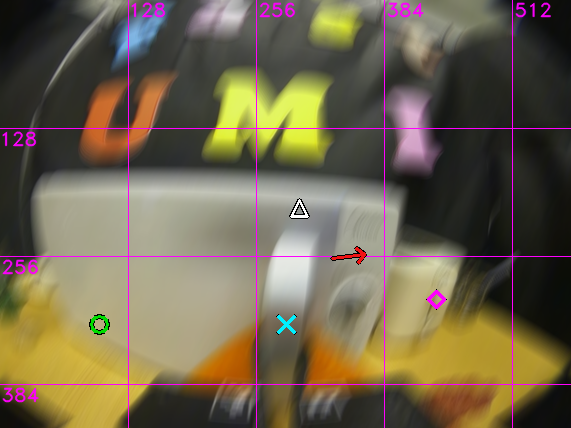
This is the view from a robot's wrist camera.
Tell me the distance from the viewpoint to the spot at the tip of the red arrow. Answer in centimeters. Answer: It's roughly 19.1cm from the lens.
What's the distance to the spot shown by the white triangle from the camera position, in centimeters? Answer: The depth is 11.4cm.
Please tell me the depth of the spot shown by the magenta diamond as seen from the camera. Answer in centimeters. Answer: The spot shown by the magenta diamond sits about 24.4cm away.
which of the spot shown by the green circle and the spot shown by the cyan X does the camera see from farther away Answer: The spot shown by the green circle, I'd say.
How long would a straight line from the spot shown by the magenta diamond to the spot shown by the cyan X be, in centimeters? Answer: About 26.2cm apart.
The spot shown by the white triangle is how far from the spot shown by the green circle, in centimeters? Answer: Close to 20.1cm.
